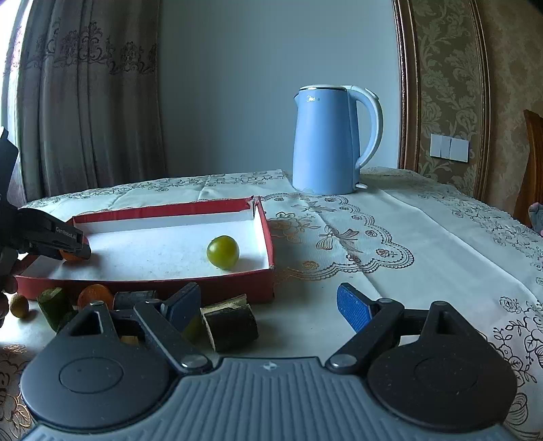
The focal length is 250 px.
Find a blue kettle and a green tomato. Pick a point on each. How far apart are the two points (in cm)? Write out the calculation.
Blue kettle: at (327, 142), depth ≈ 47.3 cm
Green tomato: at (223, 253), depth ≈ 25.0 cm
Offset in the image plane ≈ 25.0 cm
Depth offset = 47.3 - 25.0 = 22.3 cm
Distance = √(offset in the image plane² + depth offset²) = √(25.0² + 22.3²) = 33.5 cm
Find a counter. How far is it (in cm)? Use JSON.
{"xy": [424, 231], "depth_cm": 33.5}
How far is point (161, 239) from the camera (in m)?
0.322
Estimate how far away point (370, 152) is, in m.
0.465
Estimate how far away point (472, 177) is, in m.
0.757
